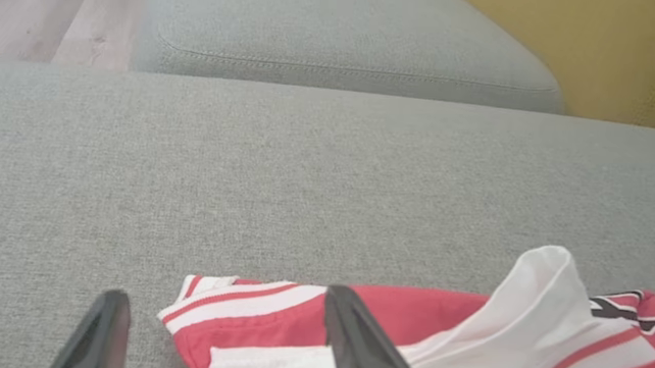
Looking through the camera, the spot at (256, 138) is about 0.330 m away.
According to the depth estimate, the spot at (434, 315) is 0.200 m from the camera.
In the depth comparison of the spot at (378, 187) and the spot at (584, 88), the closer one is the spot at (378, 187).
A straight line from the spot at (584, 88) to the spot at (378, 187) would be 0.572 m long.
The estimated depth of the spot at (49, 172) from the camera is 0.254 m.
